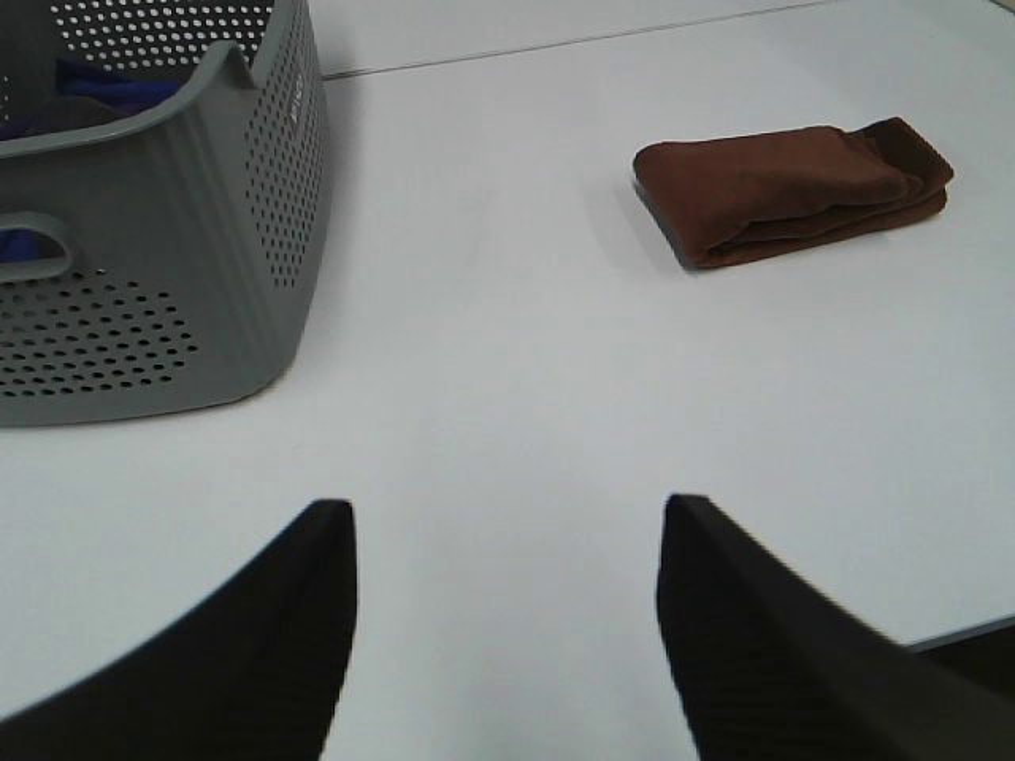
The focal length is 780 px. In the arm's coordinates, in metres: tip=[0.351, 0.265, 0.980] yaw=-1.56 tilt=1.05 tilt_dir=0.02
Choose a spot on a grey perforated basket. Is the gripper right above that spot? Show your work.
Grey perforated basket: pixel (240, 238)
Going straight down, the gripper lands: below the picture
Offset right in the picture: about -0.128 m
Offset up in the picture: about 0.233 m
Picture right, in the arm's axes = (cos(yaw), sin(yaw)) = (cos(-1.56), sin(-1.56)) = (0.011, -1.000)
Picture up, in the arm's axes = (-sin(yaw), cos(yaw)) = (1.000, 0.011)
Move = offset right * picture right + offset up * picture up = -0.128 * (0.011, -1.000) + 0.233 * (1.000, 0.011) = (0.232, 0.131) m
Target = tip + move = (0.351, 0.265) + (0.232, 0.131) = (0.583, 0.396) m
Length of the move = sqrt(0.232^2 + 0.131^2) = 0.266 m
Lined up (within 0.02 m)? 0.266 >= 0.02, so no
